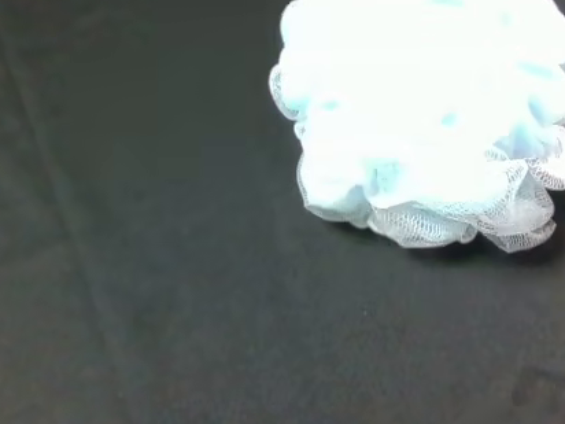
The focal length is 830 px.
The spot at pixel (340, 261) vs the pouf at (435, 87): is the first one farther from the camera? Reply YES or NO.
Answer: YES
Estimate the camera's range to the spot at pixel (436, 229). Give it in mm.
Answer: 370 mm
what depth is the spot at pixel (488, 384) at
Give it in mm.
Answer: 385 mm
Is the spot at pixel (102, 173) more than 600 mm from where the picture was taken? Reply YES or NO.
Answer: NO
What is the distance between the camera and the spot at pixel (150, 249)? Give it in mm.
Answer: 408 mm
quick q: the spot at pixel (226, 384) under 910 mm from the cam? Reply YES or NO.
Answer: YES
